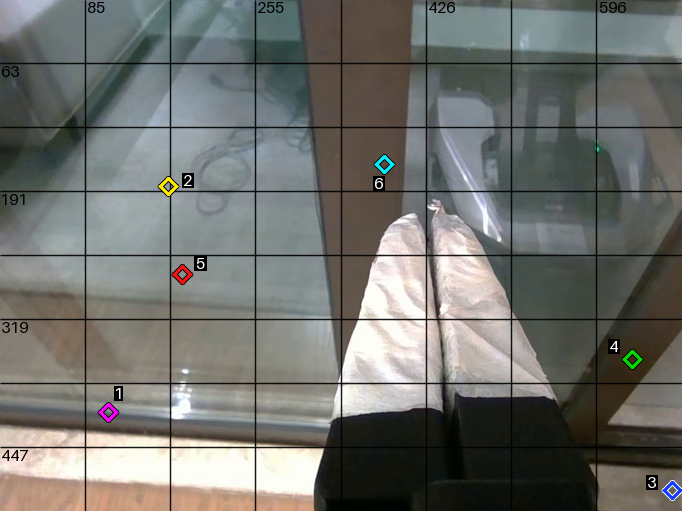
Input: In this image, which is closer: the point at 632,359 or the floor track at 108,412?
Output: point at 632,359
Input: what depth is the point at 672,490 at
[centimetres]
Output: 104.3
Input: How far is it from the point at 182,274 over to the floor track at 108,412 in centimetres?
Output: 55.6
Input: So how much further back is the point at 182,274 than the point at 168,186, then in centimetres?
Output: 13.9
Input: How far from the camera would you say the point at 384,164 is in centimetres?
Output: 48.6
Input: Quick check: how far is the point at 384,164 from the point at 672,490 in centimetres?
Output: 105.0
